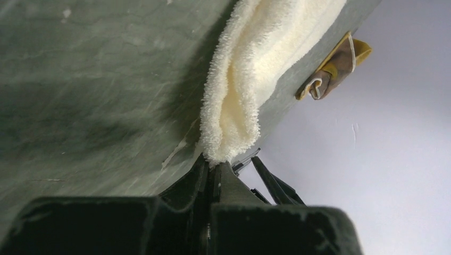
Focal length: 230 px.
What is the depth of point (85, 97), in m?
0.089
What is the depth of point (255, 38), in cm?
12.3
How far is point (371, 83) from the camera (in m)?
0.699
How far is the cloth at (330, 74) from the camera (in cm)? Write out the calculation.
Physical size ≈ 19.6 cm
Endpoints: (312, 96), (360, 40)
Apparent size = √((360 − 312)² + (96 − 40)²) = 74 px
Distance = focal length × physical size ÷ apparent size = 230 × 19.6 ÷ 74 = 60.9 cm
